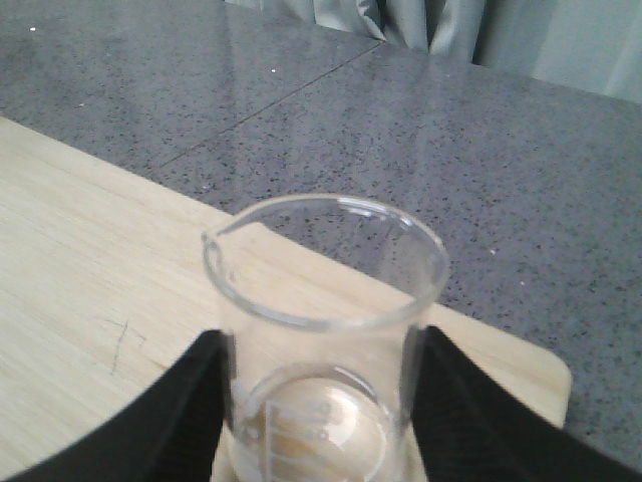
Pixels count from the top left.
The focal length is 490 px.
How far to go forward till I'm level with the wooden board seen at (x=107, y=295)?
5.3 cm
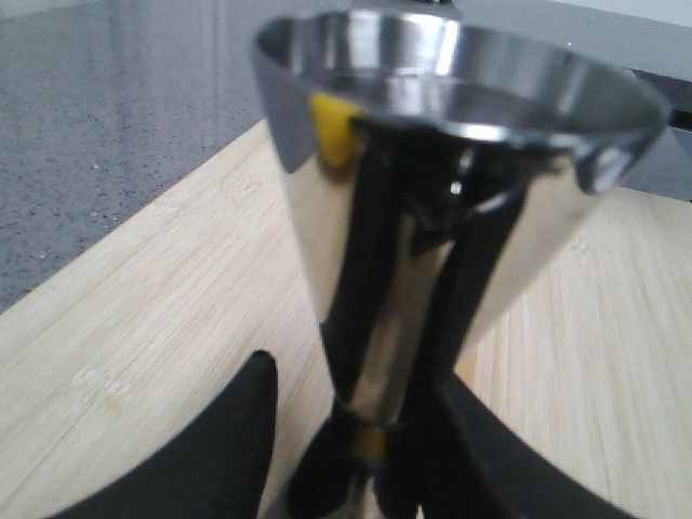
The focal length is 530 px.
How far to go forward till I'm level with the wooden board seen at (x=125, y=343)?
5.2 cm
